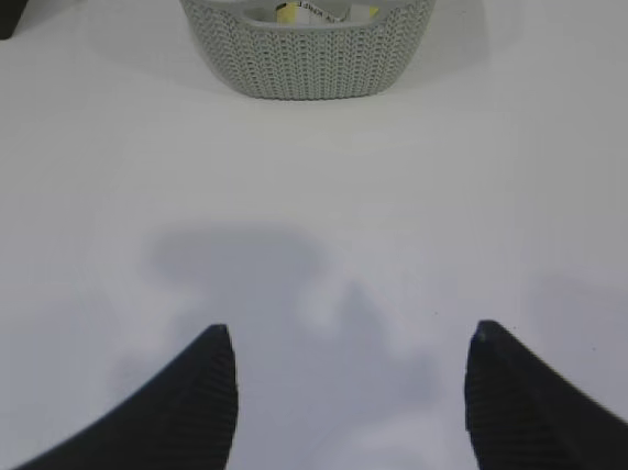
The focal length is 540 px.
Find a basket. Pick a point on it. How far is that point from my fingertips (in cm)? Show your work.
Where the fingertips would meet: at (349, 338), depth ~ 12.1 cm
Basket: at (267, 58), depth ~ 31.0 cm
Forward = object depth - fingertip depth = 31.0 - 12.1 = 18.9 cm
Right of the fingertips ~ -4.8 cm
Down from the fingertips ~ -12.1 cm
Total distance = sqrt(forward**2 + right**2 + down**2) = sqrt(18.9**2 + (-4.8)**2 + (-12.1)**2) = 22.9 cm
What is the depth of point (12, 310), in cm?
29.0
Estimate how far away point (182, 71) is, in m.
0.367
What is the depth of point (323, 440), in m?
0.267
